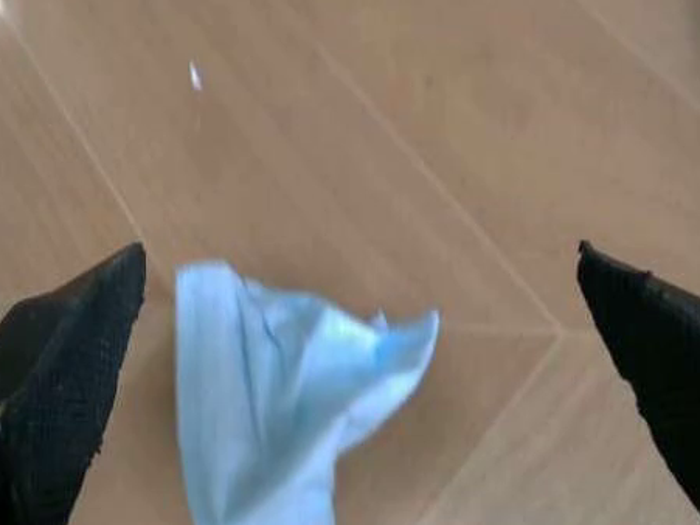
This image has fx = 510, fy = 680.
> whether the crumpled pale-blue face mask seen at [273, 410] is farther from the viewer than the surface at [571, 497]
Nope.
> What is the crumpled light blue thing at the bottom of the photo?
It is a piece of thin, soft material that looks like cloth or a disposable face mask.
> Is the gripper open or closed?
It's open.
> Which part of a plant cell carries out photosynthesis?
The chloroplast.
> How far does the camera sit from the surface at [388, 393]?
Maybe 0.220 meters.
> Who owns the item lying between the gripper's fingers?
Can't tell from the photo.
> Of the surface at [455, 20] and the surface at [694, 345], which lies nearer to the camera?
The surface at [694, 345] is in front.
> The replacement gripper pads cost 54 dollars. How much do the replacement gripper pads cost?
54 dollars.
